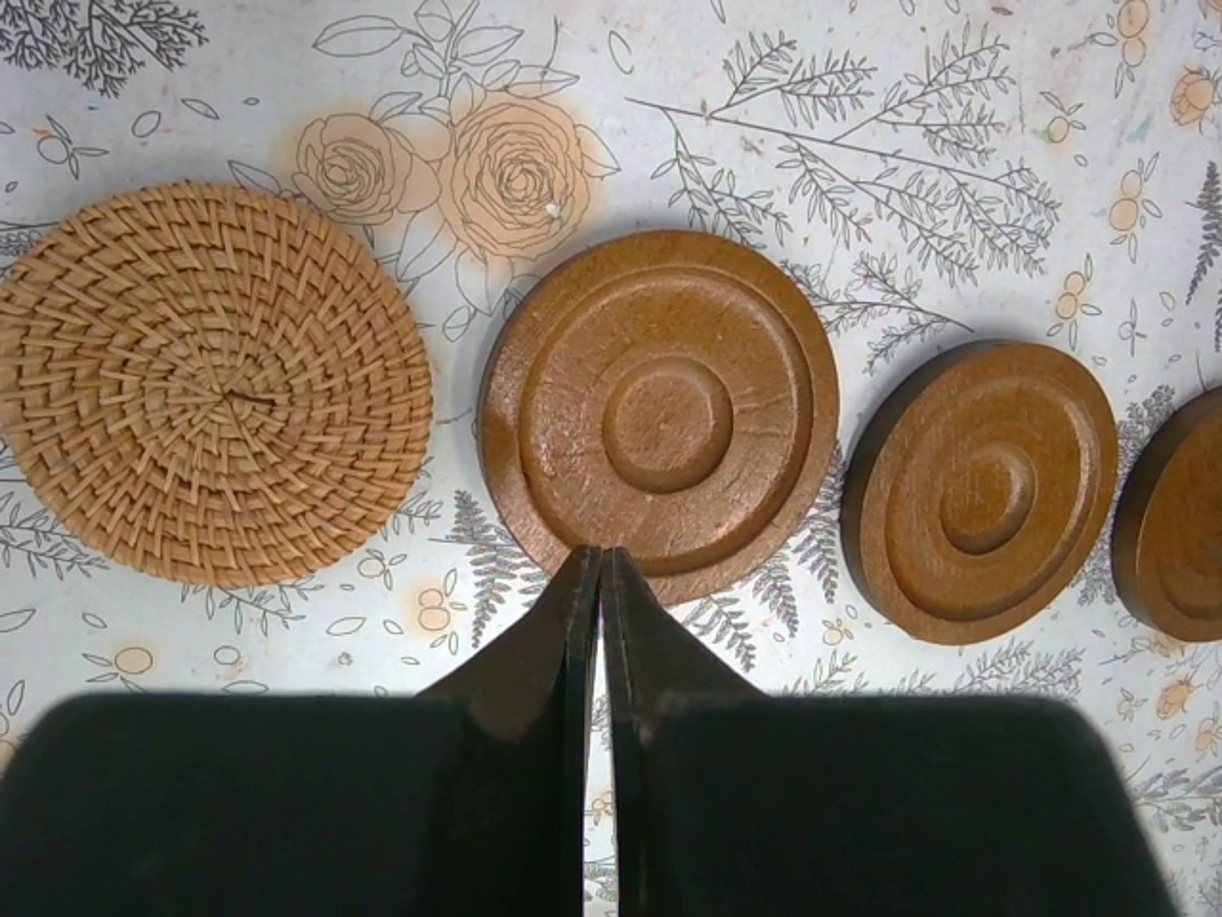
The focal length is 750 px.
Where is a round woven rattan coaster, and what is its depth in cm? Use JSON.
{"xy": [218, 390], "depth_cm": 17.8}
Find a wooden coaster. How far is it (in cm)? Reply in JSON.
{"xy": [659, 405], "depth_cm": 21.6}
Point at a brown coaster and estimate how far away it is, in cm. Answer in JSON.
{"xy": [1169, 514], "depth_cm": 28.7}
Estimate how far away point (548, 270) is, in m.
0.202
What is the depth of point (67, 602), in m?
0.186
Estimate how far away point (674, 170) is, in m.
0.205
